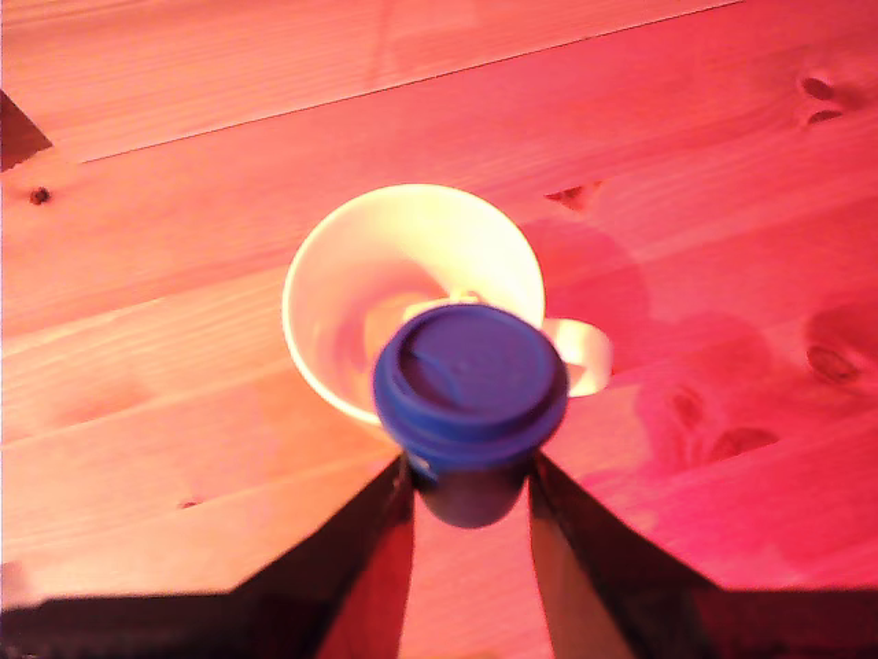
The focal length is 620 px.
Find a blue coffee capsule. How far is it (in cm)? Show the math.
Pixel: (471, 390)
Opposite edges: (377, 360), (536, 450)
Apparent span = sqrt((536 - 377)^2 + (450 - 360)^2) = 183 px
Physical span ≈ 2.8 cm
Distance from the camera = focal length * physical span / apparent span = 620 * 2.8 / 183 = 9.5 cm
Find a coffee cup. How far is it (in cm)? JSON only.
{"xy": [398, 297], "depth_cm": 25.7}
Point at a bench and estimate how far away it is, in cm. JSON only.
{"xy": [165, 345], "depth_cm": 26.7}
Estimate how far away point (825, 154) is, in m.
0.301
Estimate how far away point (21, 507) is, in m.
0.243
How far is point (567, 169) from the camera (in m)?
0.297
